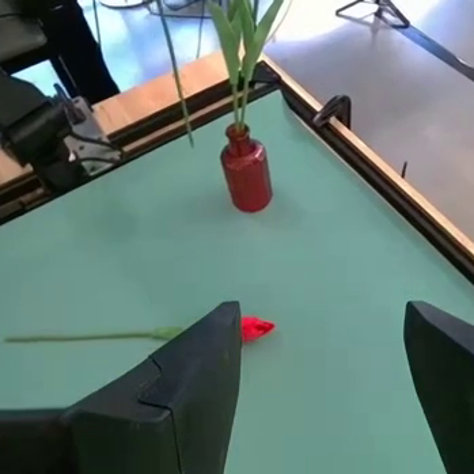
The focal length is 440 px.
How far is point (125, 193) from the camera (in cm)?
65.3
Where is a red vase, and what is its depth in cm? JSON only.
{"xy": [245, 155], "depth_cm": 55.5}
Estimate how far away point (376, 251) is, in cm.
57.5
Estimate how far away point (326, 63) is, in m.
2.22
